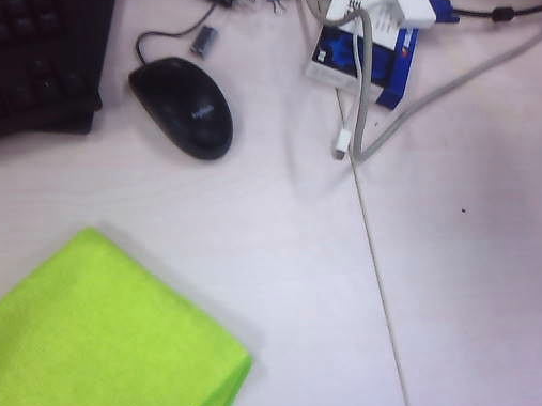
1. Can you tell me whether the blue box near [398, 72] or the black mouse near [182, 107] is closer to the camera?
The black mouse.
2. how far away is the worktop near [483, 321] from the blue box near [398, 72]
24.6 cm.
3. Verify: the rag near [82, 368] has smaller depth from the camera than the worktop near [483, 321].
Yes.
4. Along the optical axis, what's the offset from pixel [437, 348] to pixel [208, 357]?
-5.9 cm.
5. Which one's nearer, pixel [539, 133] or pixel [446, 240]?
Pixel [446, 240].
